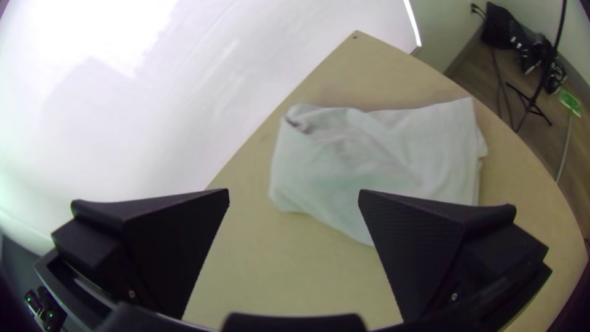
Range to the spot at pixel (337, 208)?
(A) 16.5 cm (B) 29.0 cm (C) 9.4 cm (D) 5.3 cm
B
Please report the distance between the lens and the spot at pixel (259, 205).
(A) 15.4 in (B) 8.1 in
A
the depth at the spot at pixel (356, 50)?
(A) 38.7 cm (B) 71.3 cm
A
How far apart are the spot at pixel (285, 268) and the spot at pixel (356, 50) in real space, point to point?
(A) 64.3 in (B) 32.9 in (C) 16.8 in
C
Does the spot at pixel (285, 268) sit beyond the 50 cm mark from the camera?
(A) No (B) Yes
A
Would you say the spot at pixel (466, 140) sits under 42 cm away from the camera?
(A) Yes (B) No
A
